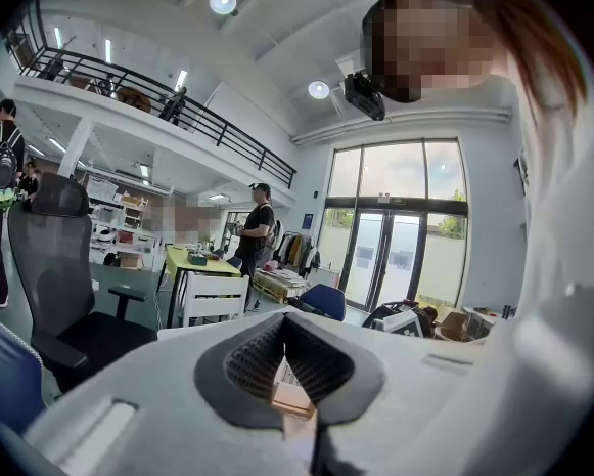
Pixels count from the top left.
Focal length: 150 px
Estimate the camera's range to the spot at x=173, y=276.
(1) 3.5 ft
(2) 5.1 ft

1

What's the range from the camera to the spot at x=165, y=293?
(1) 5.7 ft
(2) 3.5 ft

1

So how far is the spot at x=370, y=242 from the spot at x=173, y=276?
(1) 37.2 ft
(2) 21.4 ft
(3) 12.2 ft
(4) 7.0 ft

3

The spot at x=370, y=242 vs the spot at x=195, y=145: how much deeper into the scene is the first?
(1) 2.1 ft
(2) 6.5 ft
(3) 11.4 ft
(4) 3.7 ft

4

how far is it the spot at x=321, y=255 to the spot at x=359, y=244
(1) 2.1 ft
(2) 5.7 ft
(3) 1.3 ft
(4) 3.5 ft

4

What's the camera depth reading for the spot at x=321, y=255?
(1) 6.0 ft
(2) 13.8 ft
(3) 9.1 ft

2

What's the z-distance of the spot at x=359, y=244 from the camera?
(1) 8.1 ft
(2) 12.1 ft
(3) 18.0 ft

2

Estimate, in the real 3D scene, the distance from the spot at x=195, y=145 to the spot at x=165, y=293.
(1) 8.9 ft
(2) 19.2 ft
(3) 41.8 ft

1

